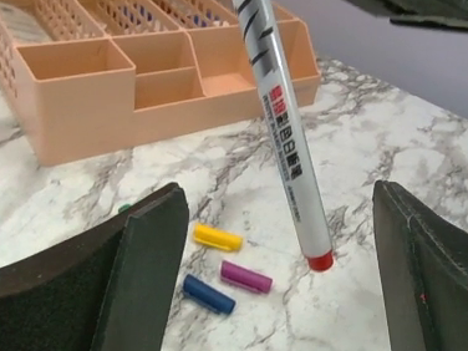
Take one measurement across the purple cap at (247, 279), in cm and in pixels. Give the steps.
True span: about 4.0 cm
Opposite edges: (220, 269), (270, 288)
Apparent span = sqrt((270 - 220)^2 + (288 - 269)^2) = 53 px
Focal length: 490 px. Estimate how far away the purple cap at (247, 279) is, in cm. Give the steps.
Distance = focal length * true span / apparent span = 490 * 4.0 / 53 = 37.0 cm
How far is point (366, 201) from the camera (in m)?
0.490
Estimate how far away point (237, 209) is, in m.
0.439
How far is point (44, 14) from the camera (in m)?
0.611
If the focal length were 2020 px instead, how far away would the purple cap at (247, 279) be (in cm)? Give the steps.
Distance = focal length * true span / apparent span = 2020 * 4.0 / 53 = 152.5 cm
